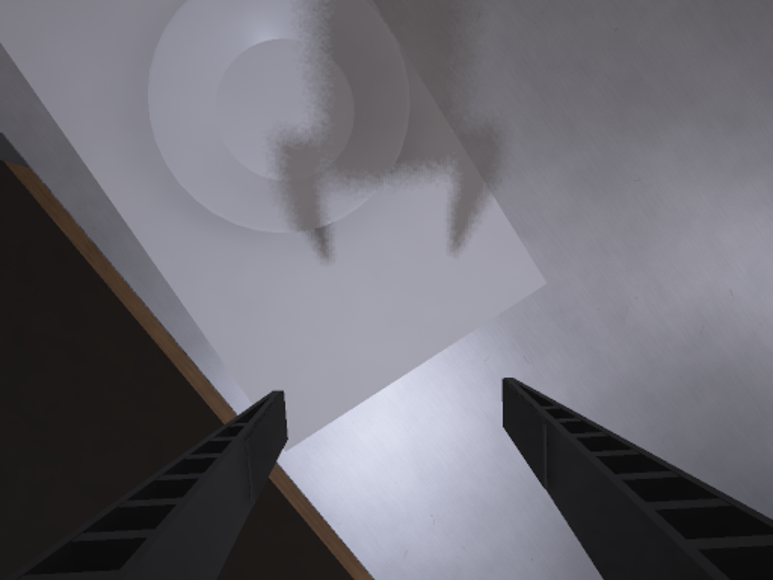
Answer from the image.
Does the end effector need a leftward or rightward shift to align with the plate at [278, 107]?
left
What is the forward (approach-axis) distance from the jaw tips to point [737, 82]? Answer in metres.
0.141 m
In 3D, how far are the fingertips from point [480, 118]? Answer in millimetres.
204 mm
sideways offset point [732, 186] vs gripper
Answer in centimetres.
right by 23.1 cm
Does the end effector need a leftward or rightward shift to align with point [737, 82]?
right
